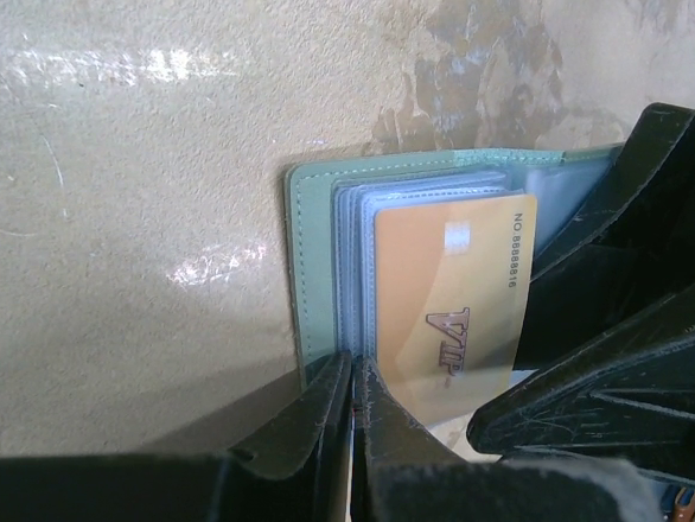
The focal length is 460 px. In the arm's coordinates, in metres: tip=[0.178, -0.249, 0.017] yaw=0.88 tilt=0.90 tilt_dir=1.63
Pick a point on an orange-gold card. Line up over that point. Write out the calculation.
Orange-gold card: pixel (454, 261)
Going straight down, the gripper lands at: (338, 357)
Gap right in the picture ≈ 0.024 m
Gap up in the picture ≈ 0.033 m
Picture right, in the arm's axes = (cos(yaw), sin(yaw)) = (cos(0.88), sin(0.88)) = (0.637, 0.771)
Picture up, in the arm's axes = (-sin(yaw), cos(yaw)) = (-0.771, 0.637)
Move = gap right × picture right + gap up × picture up = 0.024 × (0.637, 0.771) + 0.033 × (-0.771, 0.637) = (-0.010, 0.040) m
Target = tip + move = (0.178, -0.249) + (-0.010, 0.040) = (0.168, -0.209) m
Distance to move = √((-0.010)² + 0.040²) = 0.041 m
Lined up before moving (within 0.02 m)? 0.041 ≥ 0.02, so no
